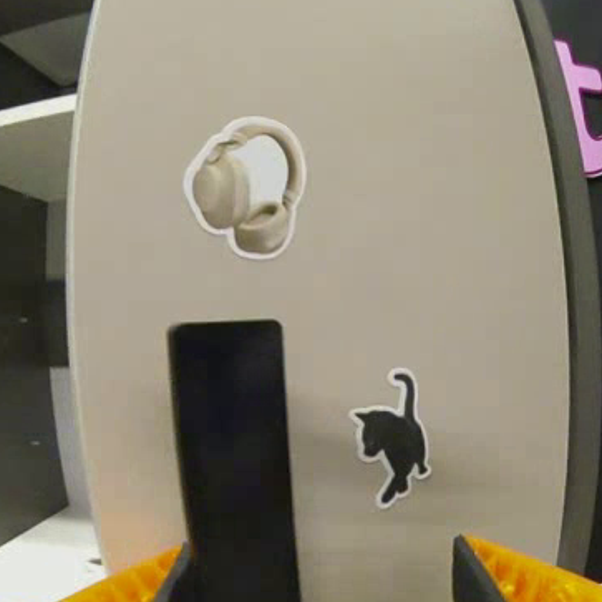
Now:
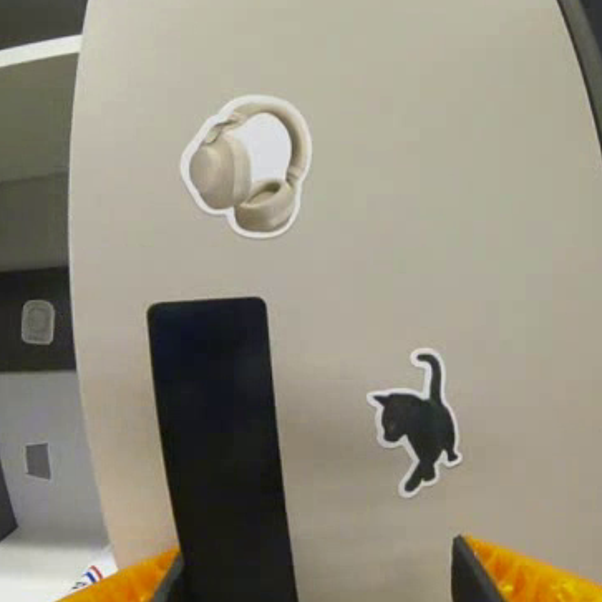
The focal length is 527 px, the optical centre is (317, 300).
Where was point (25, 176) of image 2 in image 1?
hidden
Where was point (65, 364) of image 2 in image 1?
hidden
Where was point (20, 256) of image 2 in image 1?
hidden
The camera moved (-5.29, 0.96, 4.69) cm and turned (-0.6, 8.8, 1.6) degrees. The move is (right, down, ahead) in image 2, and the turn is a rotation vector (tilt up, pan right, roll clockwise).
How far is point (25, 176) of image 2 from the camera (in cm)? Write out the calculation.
Same point in image 1: hidden, so can't triangulate
Depth by eye: about 49.0 cm
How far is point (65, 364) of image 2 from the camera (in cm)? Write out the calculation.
Same point in image 1: hidden, so can't triangulate
Depth by eye: about 49.5 cm
